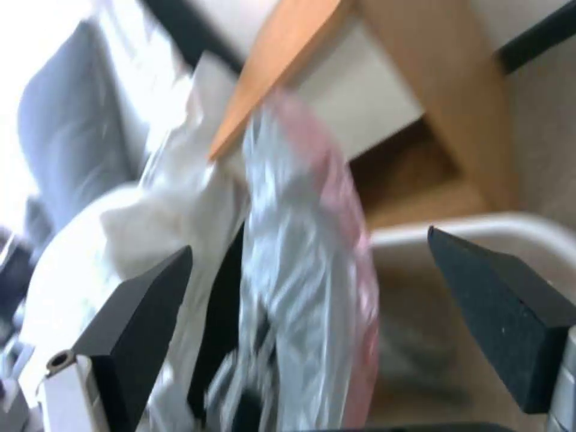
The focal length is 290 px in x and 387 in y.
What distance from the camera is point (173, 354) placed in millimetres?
512

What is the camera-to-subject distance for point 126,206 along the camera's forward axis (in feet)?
1.426

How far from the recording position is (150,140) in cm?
70.5

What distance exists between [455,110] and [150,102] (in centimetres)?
64.5

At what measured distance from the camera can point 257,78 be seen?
19.68 inches

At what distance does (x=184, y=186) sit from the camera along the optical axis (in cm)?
63.0

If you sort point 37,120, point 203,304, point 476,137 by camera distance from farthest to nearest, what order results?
point 37,120 > point 203,304 > point 476,137

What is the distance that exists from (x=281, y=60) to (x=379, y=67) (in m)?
0.139

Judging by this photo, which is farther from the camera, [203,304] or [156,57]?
[156,57]

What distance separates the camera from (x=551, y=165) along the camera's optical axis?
50.5 centimetres

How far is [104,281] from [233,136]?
25.4 cm

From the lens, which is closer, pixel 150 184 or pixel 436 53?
pixel 436 53

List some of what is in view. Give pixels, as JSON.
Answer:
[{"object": "bag", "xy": [300, 270]}]

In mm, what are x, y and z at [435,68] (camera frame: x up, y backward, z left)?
(154, -402, -204)

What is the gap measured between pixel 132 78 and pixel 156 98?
2.41 inches

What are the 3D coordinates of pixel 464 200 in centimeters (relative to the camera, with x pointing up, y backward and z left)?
(2.1, -52.6, -31.9)

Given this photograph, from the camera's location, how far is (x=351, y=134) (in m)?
0.441

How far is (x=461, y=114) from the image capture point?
432 mm
